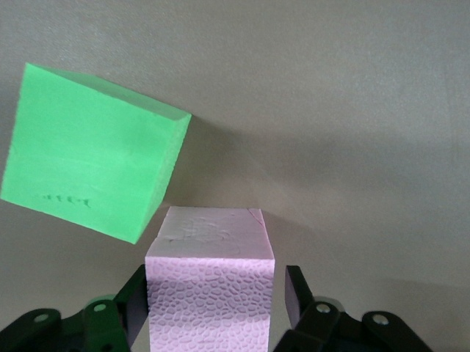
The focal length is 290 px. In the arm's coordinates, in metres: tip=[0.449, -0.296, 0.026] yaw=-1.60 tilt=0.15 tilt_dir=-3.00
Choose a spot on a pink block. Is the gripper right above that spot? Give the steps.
Pink block: pixel (208, 271)
Spot straight below the gripper: (219, 286)
Error right in the image ≈ -0.002 m
Error up in the image ≈ 0.029 m
Image right, in the arm's axes = (cos(yaw), sin(yaw)) = (cos(-1.60), sin(-1.60)) = (-0.029, -1.000)
Image up, in the arm's axes = (-sin(yaw), cos(yaw)) = (1.000, -0.029)
Move = error right · image right + error up · image up = -0.002 · (-0.029, -1.000) + 0.029 · (1.000, -0.029) = (0.029, 0.001) m
Target = tip + move = (0.449, -0.296) + (0.029, 0.001) = (0.478, -0.295) m
Length of the move = √(0.029² + 0.001²) = 0.029 m
Lined up (within 0.02 m)? 0.029 ≥ 0.02, so no
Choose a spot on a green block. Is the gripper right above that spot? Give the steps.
Green block: pixel (91, 172)
Spot straight below the gripper: (219, 286)
Error right in the image ≈ -0.050 m
Error up in the image ≈ 0.075 m
Image right, in the arm's axes = (cos(yaw), sin(yaw)) = (cos(-1.60), sin(-1.60)) = (-0.029, -1.000)
Image up, in the arm's axes = (-sin(yaw), cos(yaw)) = (1.000, -0.029)
Move = error right · image right + error up · image up = -0.050 · (-0.029, -1.000) + 0.075 · (1.000, -0.029) = (0.076, 0.048) m
Target = tip + move = (0.449, -0.296) + (0.076, 0.048) = (0.525, -0.248) m
Length of the move = √(0.076² + 0.048²) = 0.090 m
Lined up (within 0.02 m)? 0.090 ≥ 0.02, so no
